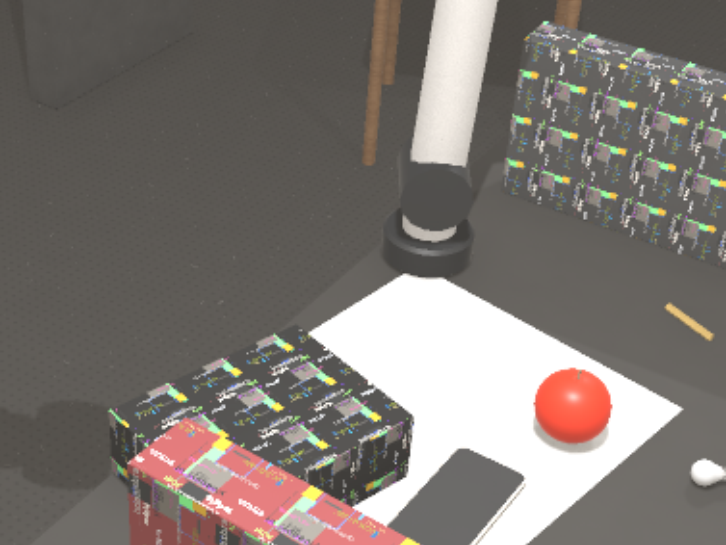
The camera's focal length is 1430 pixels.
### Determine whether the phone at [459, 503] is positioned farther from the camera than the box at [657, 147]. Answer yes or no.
no

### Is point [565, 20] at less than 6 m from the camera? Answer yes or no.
yes

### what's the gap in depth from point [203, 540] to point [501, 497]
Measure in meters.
0.39 m

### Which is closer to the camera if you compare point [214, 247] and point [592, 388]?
point [592, 388]

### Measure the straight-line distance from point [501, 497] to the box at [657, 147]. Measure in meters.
0.48 m

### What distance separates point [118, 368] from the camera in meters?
2.51 m

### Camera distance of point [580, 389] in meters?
1.27 m

